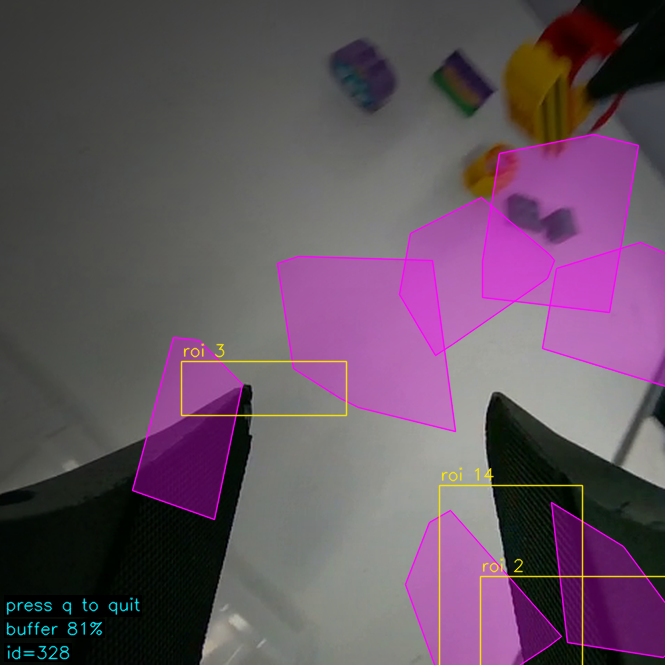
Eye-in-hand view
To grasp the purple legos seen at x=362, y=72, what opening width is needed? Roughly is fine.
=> 0.07 meters.
